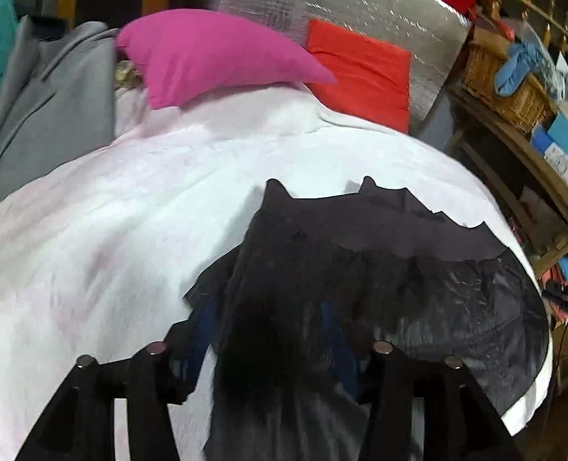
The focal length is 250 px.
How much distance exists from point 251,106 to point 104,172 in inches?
11.82

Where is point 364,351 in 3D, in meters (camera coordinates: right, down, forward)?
(0.028, 0.041, 0.076)

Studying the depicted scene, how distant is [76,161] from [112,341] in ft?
1.015

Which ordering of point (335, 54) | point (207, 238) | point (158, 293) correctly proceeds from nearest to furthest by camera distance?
1. point (158, 293)
2. point (207, 238)
3. point (335, 54)

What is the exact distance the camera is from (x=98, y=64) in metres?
0.314

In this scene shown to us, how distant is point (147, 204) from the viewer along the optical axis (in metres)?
0.268

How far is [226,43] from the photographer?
0.323m

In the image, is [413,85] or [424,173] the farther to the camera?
[413,85]

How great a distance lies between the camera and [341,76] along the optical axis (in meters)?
0.672

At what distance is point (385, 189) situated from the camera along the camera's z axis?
0.380 m

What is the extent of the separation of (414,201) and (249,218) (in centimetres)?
26.9

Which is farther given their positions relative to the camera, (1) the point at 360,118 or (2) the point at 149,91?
(1) the point at 360,118

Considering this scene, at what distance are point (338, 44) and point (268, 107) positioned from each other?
481 mm

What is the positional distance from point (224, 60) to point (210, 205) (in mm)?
247

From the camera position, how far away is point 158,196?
0.920 feet

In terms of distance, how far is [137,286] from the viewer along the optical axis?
0.671 feet

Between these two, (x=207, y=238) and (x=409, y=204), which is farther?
(x=409, y=204)

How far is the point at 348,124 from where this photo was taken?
58.7 cm

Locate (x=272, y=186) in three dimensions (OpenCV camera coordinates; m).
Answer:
(-0.013, -0.051, 0.289)

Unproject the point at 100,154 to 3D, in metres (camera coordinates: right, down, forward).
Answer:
(-0.300, -0.129, 0.319)

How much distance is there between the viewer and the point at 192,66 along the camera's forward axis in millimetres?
304

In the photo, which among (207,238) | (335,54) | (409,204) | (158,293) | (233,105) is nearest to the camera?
(158,293)

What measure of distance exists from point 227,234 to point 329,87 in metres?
0.624
